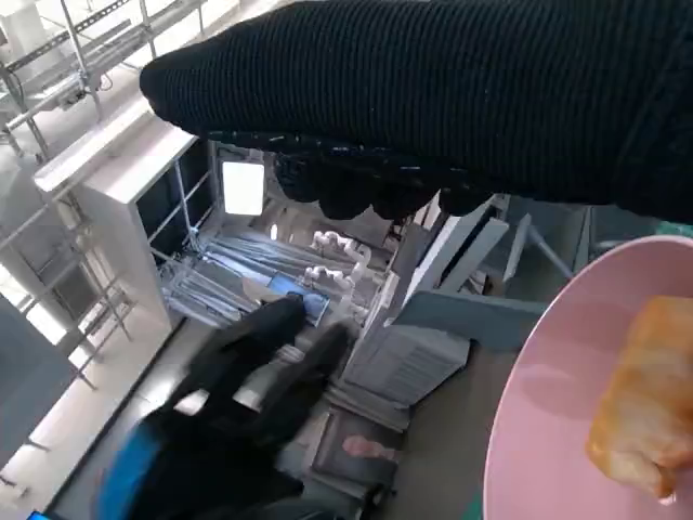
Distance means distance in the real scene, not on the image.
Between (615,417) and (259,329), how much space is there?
0.183m

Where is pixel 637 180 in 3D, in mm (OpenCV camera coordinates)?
(44, -12, 65)

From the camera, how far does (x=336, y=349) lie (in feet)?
0.710

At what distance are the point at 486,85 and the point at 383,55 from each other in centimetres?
1.7

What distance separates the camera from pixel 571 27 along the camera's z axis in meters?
0.062

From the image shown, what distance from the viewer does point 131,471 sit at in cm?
16.4

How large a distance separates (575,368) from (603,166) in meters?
0.237

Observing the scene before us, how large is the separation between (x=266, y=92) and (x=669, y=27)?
0.197 feet

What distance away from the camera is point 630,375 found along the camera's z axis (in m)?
0.218

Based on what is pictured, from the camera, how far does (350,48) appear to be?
2.84 inches

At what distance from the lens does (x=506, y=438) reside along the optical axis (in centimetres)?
26.6

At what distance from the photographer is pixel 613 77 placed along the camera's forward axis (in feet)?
0.199

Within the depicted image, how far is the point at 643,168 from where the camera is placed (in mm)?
63

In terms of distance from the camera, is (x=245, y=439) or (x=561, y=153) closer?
(x=561, y=153)

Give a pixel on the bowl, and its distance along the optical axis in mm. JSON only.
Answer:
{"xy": [543, 434], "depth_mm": 263}

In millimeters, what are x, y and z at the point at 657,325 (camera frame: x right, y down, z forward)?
(152, 33, 210)

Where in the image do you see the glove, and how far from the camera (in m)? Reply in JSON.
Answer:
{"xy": [433, 98], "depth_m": 0.071}

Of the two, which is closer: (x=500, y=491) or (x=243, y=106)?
(x=243, y=106)

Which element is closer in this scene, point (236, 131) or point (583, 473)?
point (236, 131)
